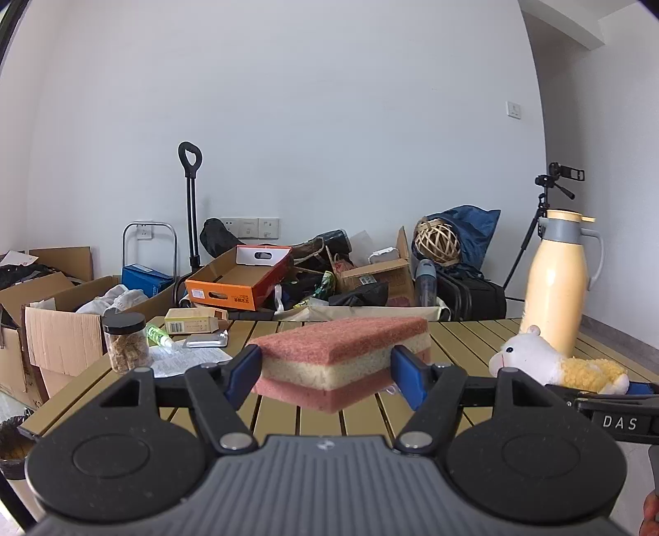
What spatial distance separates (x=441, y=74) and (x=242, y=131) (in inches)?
39.11

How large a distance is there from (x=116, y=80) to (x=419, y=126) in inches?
61.75

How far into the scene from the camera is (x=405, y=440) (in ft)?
0.20

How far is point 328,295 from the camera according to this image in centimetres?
95.4

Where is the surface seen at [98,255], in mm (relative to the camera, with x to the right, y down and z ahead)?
(-1161, -98, 1238)

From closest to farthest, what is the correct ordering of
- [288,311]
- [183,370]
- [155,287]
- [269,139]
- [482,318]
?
[183,370] < [288,311] < [482,318] < [155,287] < [269,139]

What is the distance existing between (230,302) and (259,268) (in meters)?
0.30

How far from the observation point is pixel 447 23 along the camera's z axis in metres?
1.14

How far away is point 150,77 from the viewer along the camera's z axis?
109.7 centimetres

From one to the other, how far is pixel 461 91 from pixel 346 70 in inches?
22.95

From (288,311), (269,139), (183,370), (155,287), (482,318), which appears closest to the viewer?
(183,370)

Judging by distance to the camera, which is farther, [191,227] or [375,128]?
[375,128]

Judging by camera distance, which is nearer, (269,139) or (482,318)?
(482,318)

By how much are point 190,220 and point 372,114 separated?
2.902ft

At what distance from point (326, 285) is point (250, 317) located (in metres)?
0.27

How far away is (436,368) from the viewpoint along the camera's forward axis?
101 millimetres

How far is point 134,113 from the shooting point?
3.698 ft

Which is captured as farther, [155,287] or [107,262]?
[107,262]

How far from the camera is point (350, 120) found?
122.5 centimetres

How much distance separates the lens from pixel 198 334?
0.64 m

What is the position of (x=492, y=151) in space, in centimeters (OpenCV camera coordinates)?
(81.3, -61.0, 128.2)

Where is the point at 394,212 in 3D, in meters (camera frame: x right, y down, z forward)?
(0.288, -0.273, 1.303)

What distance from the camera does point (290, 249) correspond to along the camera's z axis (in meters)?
1.06
